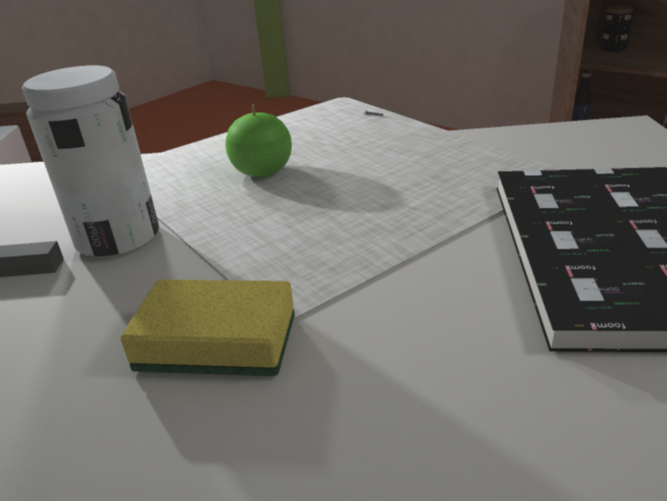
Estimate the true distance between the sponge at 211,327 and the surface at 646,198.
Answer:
343 millimeters
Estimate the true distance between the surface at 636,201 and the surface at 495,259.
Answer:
123 millimeters
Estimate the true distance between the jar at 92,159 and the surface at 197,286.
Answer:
131 millimeters
